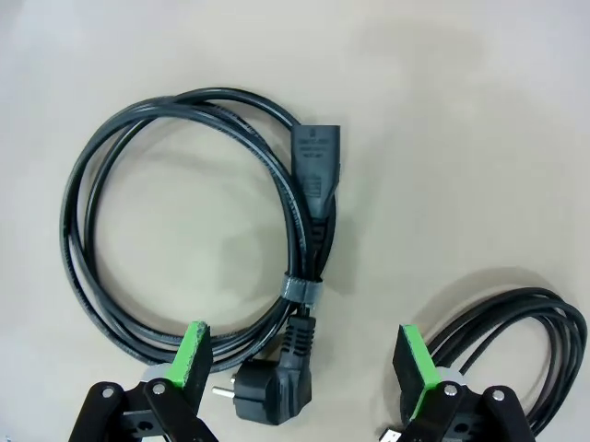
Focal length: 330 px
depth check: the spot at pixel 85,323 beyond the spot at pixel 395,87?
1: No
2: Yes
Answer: 2
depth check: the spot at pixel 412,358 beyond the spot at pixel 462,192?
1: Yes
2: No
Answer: 2
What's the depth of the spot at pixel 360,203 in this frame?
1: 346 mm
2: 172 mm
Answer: 2
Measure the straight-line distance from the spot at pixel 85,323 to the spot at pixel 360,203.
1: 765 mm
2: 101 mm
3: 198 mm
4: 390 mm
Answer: 3
